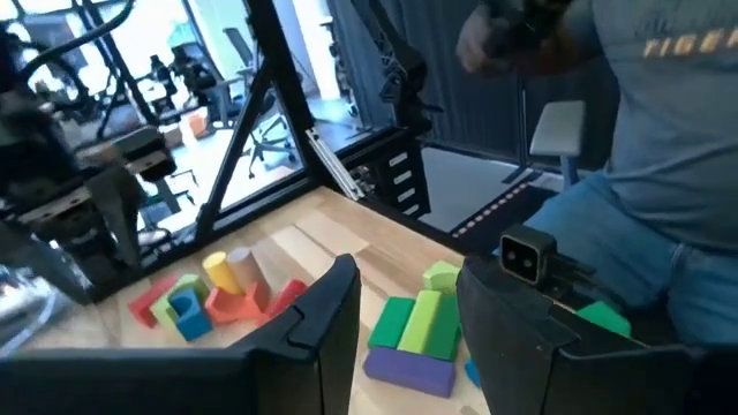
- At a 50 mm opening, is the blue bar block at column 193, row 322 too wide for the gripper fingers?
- No.
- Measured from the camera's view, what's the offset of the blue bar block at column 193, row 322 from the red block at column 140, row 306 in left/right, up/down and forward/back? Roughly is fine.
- Right 86 mm, then down 7 mm, then back 42 mm.
